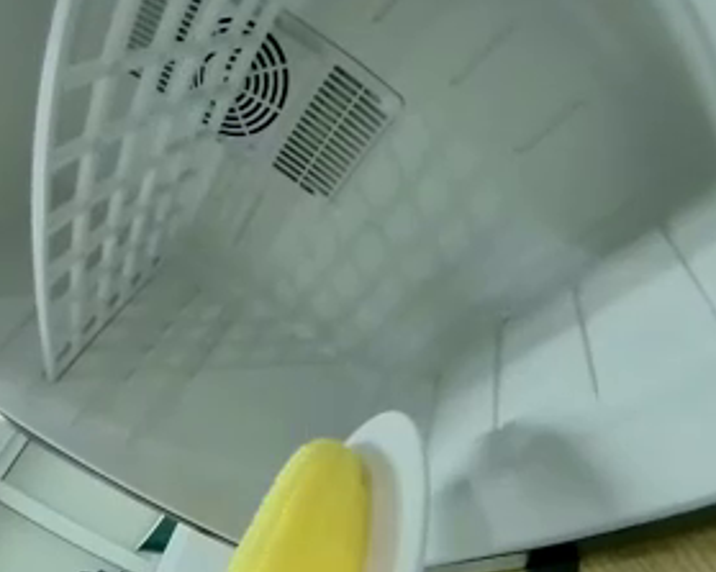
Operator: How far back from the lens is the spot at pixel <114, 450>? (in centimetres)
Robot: Close to 23.5 centimetres.
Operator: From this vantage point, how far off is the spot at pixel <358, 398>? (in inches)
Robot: 15.0 inches or so.
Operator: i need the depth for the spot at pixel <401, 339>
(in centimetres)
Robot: Approximately 35.6 centimetres.
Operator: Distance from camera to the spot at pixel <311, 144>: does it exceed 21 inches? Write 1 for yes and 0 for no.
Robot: 0
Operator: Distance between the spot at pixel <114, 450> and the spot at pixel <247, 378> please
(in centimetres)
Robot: Somewhere around 12.7 centimetres.
